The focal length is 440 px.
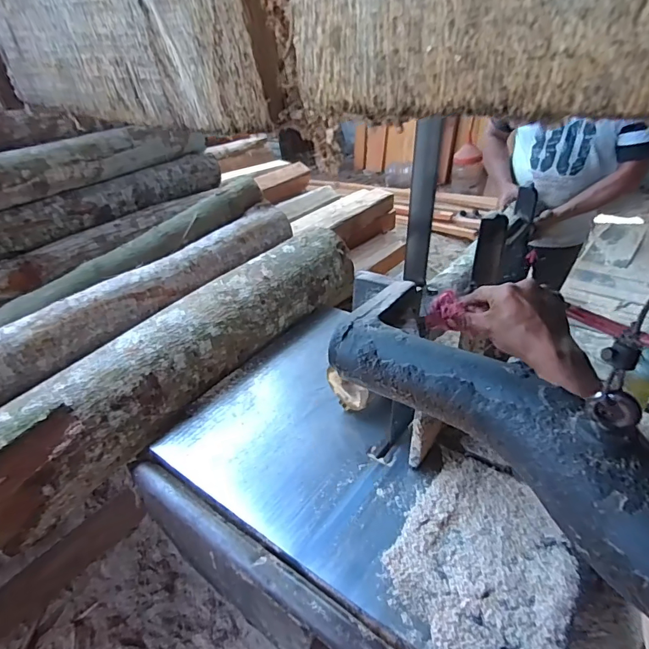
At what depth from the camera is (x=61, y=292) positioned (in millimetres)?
1051

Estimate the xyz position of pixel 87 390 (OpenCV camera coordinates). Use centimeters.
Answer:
(-46.9, 13.4, 82.8)

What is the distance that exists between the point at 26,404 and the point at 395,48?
3.054 feet

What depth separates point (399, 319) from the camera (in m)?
0.471

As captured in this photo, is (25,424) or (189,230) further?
(189,230)

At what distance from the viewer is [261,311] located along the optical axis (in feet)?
3.686

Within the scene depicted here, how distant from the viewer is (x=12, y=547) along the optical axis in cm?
72.6

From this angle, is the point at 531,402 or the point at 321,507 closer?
the point at 531,402

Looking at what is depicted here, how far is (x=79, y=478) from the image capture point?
78.8 centimetres

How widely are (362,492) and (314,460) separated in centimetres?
11.6

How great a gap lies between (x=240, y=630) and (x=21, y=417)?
90.0 cm

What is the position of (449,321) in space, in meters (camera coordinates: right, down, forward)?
(0.161, -0.001, 0.578)

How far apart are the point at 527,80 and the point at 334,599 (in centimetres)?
69.4

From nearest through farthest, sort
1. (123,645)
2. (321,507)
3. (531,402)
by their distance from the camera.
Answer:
(531,402)
(321,507)
(123,645)

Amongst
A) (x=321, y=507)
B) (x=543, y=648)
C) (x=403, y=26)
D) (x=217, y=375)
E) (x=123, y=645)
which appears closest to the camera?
(x=403, y=26)

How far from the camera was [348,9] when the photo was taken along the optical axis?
84 mm

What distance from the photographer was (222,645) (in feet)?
3.838

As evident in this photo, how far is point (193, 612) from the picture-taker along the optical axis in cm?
123.7

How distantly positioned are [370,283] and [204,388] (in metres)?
0.568

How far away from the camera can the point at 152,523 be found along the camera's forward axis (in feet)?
4.488

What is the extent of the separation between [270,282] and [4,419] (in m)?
0.673

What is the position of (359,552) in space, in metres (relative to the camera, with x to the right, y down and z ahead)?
(0.054, 0.361, 0.663)

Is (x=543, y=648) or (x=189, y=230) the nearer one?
(x=543, y=648)
